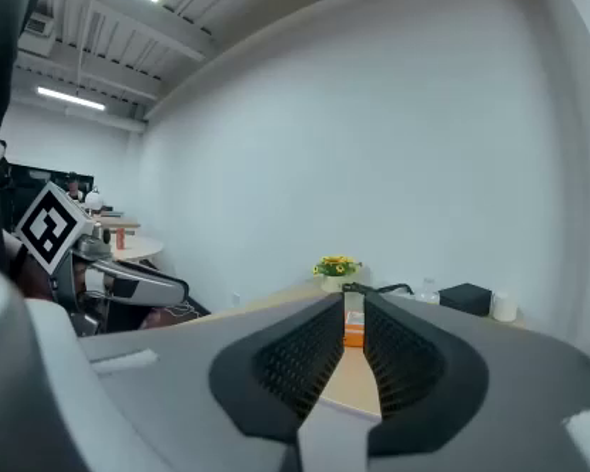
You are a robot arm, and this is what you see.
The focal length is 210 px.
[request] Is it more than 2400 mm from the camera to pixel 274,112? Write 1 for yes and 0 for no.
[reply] 0
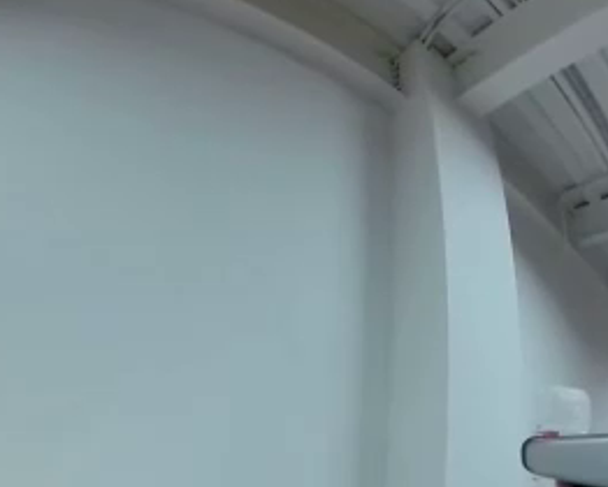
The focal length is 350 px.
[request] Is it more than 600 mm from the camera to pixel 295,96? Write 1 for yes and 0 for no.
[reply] 1
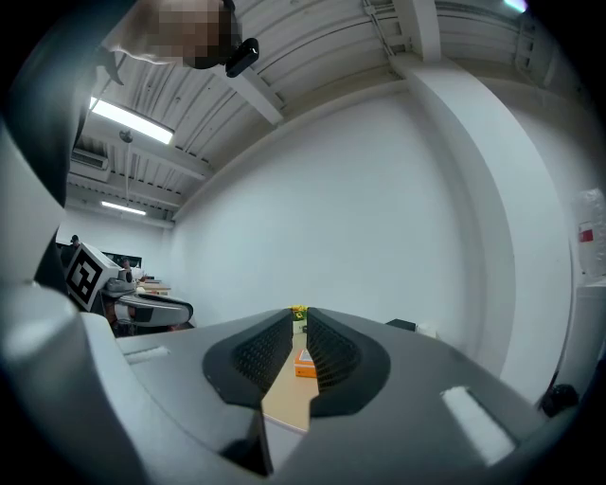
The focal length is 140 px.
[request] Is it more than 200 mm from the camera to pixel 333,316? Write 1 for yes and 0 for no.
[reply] 0
